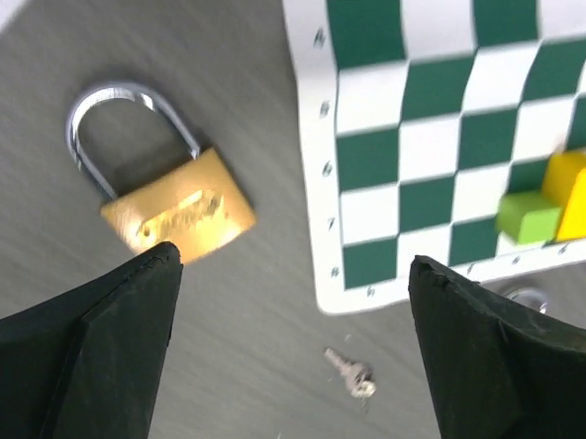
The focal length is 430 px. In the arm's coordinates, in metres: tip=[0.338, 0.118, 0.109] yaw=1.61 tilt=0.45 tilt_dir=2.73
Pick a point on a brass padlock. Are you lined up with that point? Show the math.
Brass padlock: at (189, 211)
Where the gripper would land: (261, 162)
Offset right in the image ~ -0.040 m
Offset up in the image ~ -0.018 m
Image right, in the arm's axes = (cos(yaw), sin(yaw)) = (cos(1.61), sin(1.61)) = (-0.039, 0.999)
Image up, in the arm's axes = (-sin(yaw), cos(yaw)) = (-0.999, -0.039)
Move = offset right * image right + offset up * image up = -0.040 * (-0.039, 0.999) + (-0.018) * (-0.999, -0.039) = (0.020, -0.039) m
Target = tip + move = (0.338, 0.118) + (0.020, -0.039) = (0.358, 0.079) m
Length of the move = sqrt(0.020**2 + (-0.039)**2) = 0.044 m
Lined up (within 0.02 m)? 0.044 >= 0.02, so no
